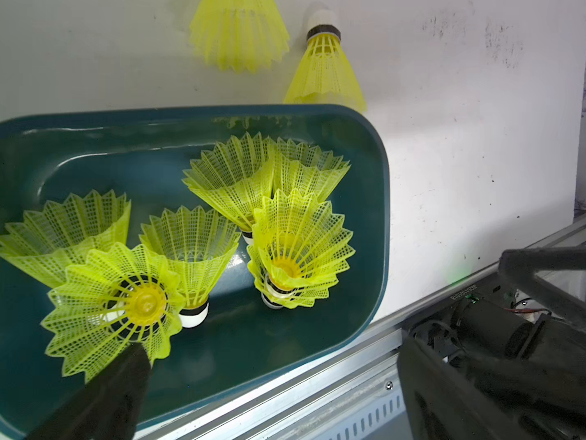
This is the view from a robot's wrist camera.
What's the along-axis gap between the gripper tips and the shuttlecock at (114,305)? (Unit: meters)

Approx. 0.060 m.

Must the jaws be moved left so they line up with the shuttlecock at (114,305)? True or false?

true

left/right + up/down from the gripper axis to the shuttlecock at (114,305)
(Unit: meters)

Left 0.099 m / down 0.042 m.

